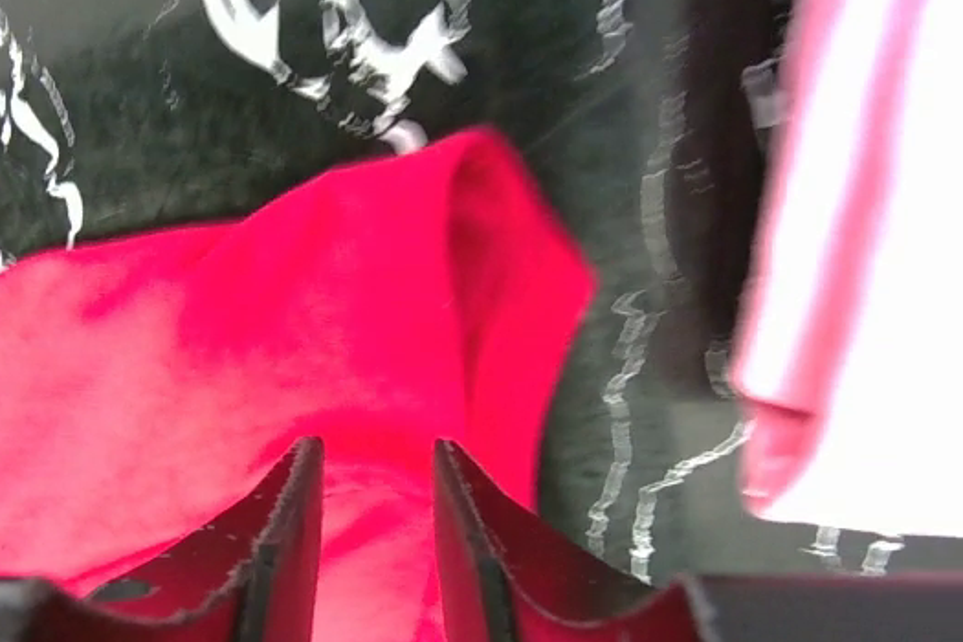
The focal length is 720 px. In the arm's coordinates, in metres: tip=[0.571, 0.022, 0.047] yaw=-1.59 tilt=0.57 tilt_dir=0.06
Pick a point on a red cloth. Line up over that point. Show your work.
Red cloth: at (48, 420)
Spot straight below the gripper: (379, 426)
Offset right in the image ~ -0.082 m
Offset up in the image ~ -0.004 m
Image right, in the arm's axes = (cos(yaw), sin(yaw)) = (cos(-1.59), sin(-1.59)) = (-0.019, -1.000)
Image up, in the arm's axes = (-sin(yaw), cos(yaw)) = (1.000, -0.019)
Move = offset right * image right + offset up * image up = -0.082 * (-0.019, -1.000) + (-0.004) * (1.000, -0.019) = (-0.002, 0.082) m
New position = tip + move = (0.571, 0.022) + (-0.002, 0.082) = (0.569, 0.104) m
Length of the move = sqrt((-0.002)**2 + 0.082**2) = 0.082 m
Lined up to begin with (within 0.02 m)? 0.082 >= 0.02, so no
